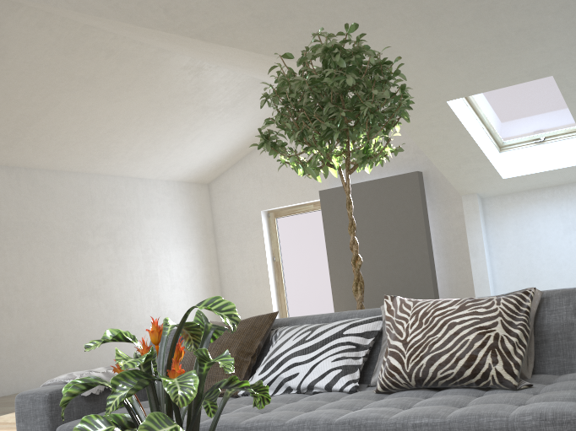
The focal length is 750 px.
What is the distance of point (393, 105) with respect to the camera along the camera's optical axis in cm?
346

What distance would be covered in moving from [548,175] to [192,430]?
26.6 ft

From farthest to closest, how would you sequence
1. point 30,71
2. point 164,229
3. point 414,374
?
1. point 164,229
2. point 30,71
3. point 414,374

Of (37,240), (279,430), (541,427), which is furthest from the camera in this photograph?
(37,240)

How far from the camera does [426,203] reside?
10.6 metres

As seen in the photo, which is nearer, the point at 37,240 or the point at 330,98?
the point at 330,98

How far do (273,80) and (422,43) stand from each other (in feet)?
11.6

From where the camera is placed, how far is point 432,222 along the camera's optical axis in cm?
1070

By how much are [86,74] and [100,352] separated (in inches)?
151

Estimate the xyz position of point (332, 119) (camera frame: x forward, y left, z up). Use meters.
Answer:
(3.50, -0.21, 0.44)

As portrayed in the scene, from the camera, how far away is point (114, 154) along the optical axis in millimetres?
10374

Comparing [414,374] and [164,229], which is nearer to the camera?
[414,374]

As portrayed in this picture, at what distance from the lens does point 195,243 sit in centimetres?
1226

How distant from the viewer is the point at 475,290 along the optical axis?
9.31 meters

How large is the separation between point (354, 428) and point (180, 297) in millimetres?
9770

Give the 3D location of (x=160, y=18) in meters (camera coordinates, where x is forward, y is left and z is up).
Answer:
(6.74, 1.12, 1.72)

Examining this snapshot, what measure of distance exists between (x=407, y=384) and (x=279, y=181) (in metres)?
9.67

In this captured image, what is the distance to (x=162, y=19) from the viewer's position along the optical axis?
6745mm

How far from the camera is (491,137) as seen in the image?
8.74 metres

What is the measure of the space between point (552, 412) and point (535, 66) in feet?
18.3

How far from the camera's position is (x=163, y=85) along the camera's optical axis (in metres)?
9.32

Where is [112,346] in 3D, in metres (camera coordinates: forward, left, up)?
(10.36, 2.42, -1.81)

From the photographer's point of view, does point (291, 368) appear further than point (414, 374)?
Yes
